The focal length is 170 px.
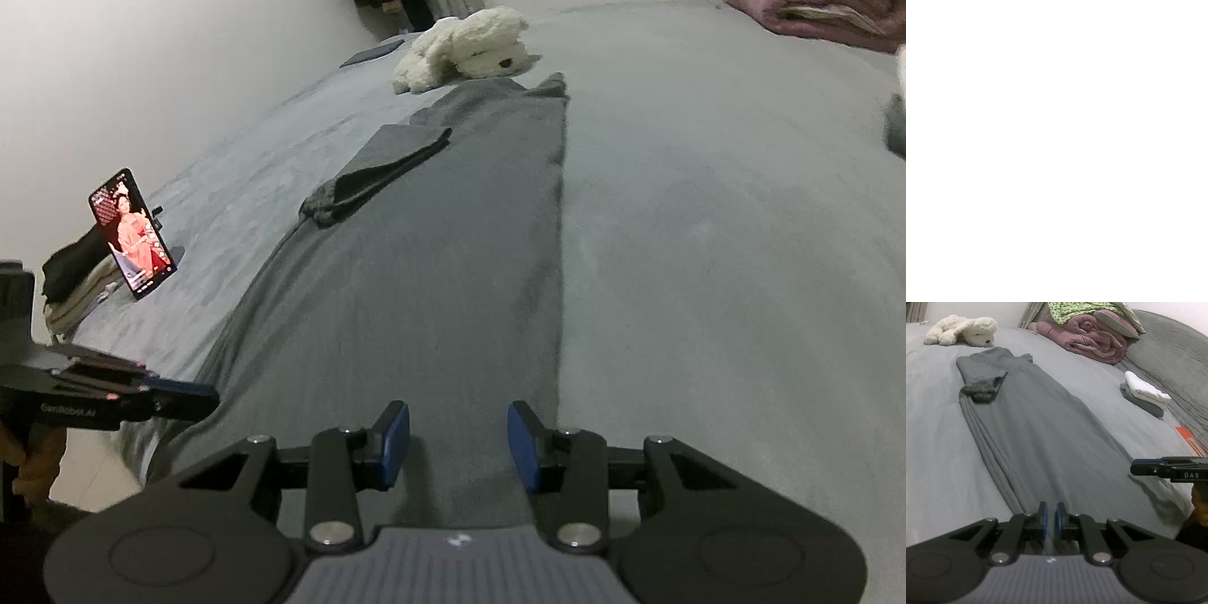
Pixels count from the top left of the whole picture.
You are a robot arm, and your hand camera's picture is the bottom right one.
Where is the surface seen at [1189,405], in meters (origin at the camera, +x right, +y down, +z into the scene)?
(0.746, -0.281, 0.744)

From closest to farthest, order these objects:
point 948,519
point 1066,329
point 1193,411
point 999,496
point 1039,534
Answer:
point 1039,534 < point 948,519 < point 999,496 < point 1193,411 < point 1066,329

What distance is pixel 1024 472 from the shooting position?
0.593 ft

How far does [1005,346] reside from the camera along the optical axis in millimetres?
573

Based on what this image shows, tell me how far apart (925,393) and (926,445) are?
125 millimetres

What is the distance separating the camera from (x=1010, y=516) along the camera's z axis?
142 millimetres

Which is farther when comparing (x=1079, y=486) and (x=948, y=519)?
(x=1079, y=486)

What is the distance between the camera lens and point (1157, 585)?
0.036m

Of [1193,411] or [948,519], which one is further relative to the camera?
[1193,411]

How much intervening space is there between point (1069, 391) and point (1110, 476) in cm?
25.8

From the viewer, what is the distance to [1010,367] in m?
0.367

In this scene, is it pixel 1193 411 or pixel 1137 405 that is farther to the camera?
pixel 1193 411

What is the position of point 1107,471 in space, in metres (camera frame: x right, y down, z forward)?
(0.072, 0.026, 0.240)

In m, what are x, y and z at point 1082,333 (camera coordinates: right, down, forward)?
(0.174, -0.787, 0.934)

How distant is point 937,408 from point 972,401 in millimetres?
54

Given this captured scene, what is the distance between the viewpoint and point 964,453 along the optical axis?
0.168m

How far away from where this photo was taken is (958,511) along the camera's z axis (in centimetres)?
12.4

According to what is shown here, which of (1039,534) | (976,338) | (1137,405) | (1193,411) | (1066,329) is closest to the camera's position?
(1039,534)

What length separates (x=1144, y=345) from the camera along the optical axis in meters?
0.994

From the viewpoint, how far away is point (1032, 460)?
0.650 ft

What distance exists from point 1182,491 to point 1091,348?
1.055m

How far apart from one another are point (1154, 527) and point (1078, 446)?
0.530ft

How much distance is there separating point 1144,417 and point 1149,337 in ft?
3.173
